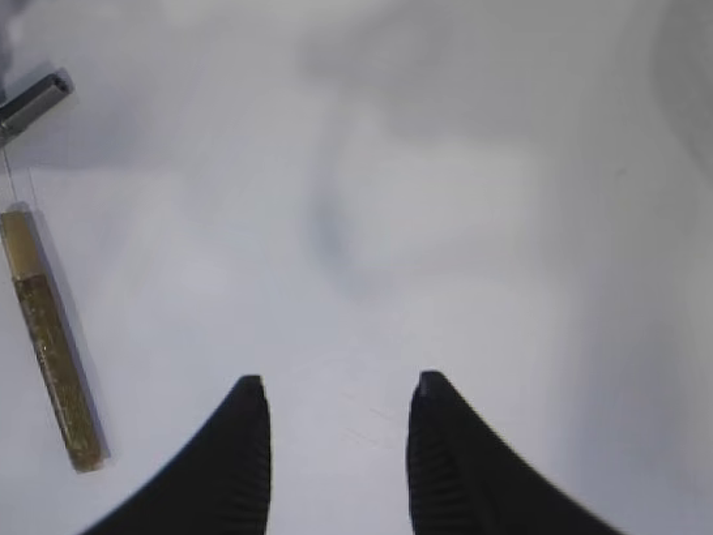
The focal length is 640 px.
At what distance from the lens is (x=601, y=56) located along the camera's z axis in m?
0.275

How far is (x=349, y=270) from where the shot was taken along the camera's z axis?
11.68 inches

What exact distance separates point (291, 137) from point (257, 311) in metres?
0.083

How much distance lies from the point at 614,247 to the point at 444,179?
3.11 inches

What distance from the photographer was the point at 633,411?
0.289 m

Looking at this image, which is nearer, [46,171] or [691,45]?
[691,45]

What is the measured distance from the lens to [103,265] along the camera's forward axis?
0.309 meters

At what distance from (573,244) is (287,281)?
5.10 inches

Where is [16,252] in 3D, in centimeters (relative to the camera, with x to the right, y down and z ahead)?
(-16.1, -0.7, 30.1)

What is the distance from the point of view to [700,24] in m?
0.269

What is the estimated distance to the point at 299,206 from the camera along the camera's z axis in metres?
0.296

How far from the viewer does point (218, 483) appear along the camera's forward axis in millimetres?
81

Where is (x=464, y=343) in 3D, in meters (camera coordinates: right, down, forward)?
(0.049, 0.035, 0.294)

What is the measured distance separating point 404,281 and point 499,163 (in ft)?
0.221

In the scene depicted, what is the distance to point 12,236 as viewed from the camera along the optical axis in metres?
0.301

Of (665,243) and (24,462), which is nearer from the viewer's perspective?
(665,243)

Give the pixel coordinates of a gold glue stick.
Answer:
(52, 347)
